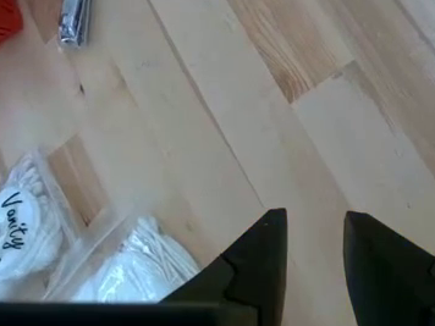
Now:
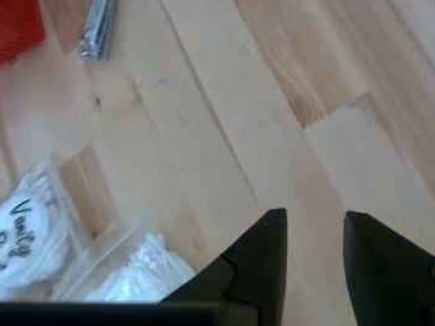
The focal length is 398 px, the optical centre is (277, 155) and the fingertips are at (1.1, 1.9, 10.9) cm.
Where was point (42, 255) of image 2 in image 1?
[36, 246]
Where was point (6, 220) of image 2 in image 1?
out of view
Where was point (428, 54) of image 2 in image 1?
[412, 18]
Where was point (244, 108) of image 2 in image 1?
[230, 86]
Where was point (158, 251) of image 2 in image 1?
[151, 235]
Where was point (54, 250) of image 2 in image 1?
[47, 241]
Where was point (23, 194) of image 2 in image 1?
[13, 187]
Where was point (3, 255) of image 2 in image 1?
out of view
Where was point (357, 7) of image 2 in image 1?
out of view
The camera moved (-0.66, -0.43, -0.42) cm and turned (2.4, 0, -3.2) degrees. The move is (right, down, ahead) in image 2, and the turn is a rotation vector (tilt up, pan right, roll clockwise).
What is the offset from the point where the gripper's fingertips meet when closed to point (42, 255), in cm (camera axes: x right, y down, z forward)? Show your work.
In image 1: (36, 246)
Lens distortion: small
Corrected for the turn = (36, 246) rotated by (-2.4, 0, 3.2) degrees = (28, 250)
Parallax in x = 28 − 42 = -14 px
Pixels from centre = 28 − 277 = -249 px
Depth = (focal length × move right − pixels from centre × move ahead) ÷ parallax = (398 × (-0.66) − (-249) × (-0.42)) ÷ (-14) = (-262.68 − 104.58) ÷ (-14) = -367.26 ÷ (-14) = 26.2 cm
Right of the camera ≈ -15.6 cm
Down from the camera ≈ 6.7 cm
From the fingertips = (right, down, depth) − fingertips = (-15.6, 6.7, 26.2) − (1.1, 1.9, 10.9) = (-16.7, 4.8, 15.3) cm
Between the fingers? no
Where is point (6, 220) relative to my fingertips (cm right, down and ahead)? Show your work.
In image 1: out of view, so can't triangulate
Estimated depth ≈ 27.1 cm
Right of the camera ≈ -18.6 cm
Down from the camera ≈ 4.5 cm
From the fingertips = (right, down, depth) − fingertips = (-18.6, 4.5, 27.1) − (1.1, 1.9, 10.9) = (-19.7, 2.6, 16.2) cm
Between the fingers? no
